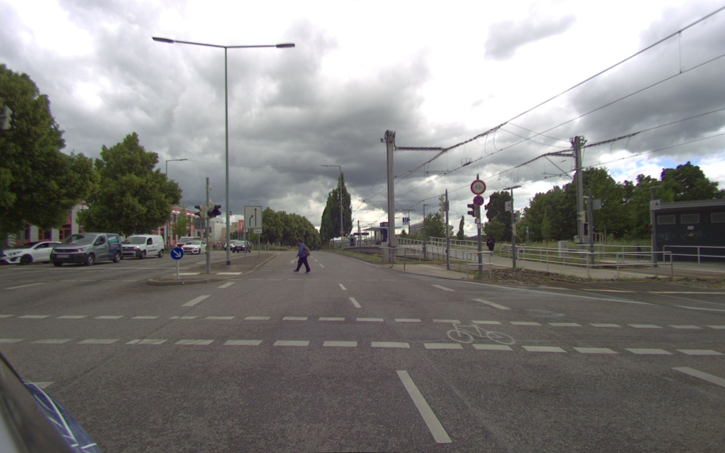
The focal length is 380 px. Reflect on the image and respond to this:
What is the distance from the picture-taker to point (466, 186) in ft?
49.2

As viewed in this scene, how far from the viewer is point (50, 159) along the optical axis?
2581 centimetres

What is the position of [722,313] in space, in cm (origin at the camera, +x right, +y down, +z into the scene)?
(752, 177, 775)

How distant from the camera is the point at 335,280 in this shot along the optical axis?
13.8 metres

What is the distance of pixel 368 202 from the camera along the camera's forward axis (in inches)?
2067

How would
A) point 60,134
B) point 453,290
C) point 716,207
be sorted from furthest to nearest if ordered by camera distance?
point 60,134 → point 716,207 → point 453,290

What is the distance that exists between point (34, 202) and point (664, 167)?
5918 cm

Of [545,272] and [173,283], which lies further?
[545,272]

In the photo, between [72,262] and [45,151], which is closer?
[72,262]

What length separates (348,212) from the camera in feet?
172

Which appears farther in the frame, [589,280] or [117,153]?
[117,153]

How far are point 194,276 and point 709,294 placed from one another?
16.3 meters

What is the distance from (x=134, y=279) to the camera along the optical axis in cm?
1398

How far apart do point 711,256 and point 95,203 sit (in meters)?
52.3

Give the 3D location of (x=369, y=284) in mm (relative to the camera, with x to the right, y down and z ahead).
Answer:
(441, 1935, 12677)

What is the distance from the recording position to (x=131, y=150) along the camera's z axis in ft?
132

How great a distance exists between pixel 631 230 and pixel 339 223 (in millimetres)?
38013

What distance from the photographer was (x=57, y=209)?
2696cm

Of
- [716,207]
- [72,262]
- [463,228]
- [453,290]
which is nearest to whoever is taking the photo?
[453,290]

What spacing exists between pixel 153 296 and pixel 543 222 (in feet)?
168

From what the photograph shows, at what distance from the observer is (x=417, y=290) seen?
36.8 ft

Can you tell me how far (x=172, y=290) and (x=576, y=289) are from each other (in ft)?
39.2

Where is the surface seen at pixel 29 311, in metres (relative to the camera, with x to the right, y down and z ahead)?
(-6.59, 1.69, 7.58)
